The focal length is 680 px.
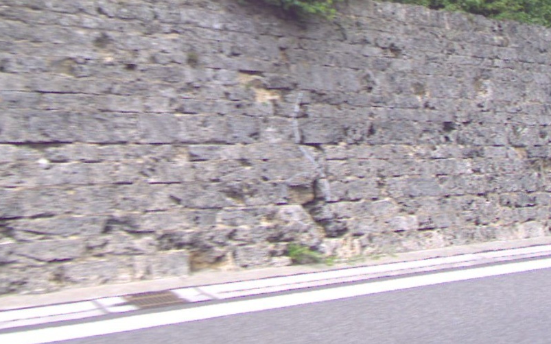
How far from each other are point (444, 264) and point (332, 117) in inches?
78.9

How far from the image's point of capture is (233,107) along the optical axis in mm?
7323

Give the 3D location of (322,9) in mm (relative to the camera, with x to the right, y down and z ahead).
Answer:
(568, -1920, 8340)

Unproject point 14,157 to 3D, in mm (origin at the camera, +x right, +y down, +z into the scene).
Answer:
(-2289, -115, 5712)

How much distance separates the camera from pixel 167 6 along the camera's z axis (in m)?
7.02

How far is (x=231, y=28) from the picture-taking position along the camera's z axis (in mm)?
7506

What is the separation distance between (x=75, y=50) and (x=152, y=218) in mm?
1739

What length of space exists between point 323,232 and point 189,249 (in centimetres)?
180

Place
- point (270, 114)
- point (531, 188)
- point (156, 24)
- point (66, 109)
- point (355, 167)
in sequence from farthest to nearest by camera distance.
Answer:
point (531, 188), point (355, 167), point (270, 114), point (156, 24), point (66, 109)

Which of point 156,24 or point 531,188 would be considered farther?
point 531,188

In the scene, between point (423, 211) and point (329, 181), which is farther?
point (423, 211)

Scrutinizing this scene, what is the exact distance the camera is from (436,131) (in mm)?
9304

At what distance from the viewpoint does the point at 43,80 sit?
236 inches

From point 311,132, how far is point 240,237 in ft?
5.26

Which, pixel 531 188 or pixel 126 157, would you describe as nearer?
pixel 126 157

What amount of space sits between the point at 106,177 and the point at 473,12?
645 cm

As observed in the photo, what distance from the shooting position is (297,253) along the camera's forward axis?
7.44m

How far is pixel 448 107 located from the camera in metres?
9.54

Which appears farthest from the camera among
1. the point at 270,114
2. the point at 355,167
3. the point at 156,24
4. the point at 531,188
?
the point at 531,188

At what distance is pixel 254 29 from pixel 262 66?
428mm

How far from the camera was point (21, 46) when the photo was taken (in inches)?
234

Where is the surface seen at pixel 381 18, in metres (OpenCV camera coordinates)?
(1.37, -1.96, 9.09)

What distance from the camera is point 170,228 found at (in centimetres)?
657
